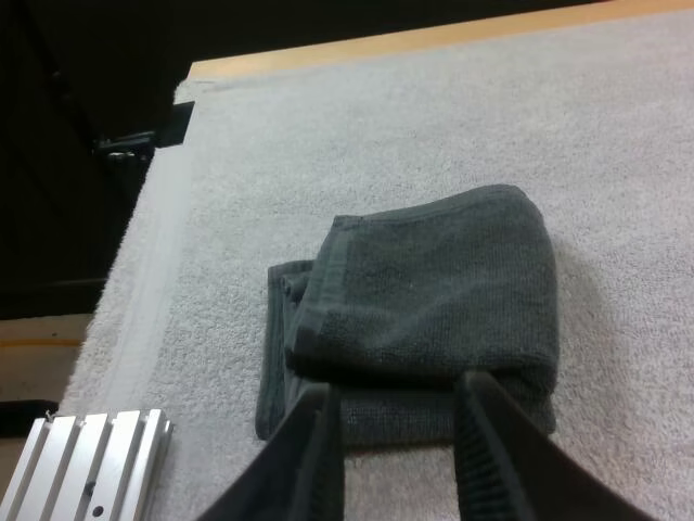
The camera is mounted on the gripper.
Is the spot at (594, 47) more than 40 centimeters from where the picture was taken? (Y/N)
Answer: Y
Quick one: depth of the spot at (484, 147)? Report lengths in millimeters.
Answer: 466 millimeters
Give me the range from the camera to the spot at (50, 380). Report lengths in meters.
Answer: 1.422 meters
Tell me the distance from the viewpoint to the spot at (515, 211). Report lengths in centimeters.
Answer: 37.1 centimeters
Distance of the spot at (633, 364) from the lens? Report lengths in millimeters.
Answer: 321 millimeters
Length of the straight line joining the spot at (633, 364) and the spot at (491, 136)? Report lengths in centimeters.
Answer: 21.1 centimeters
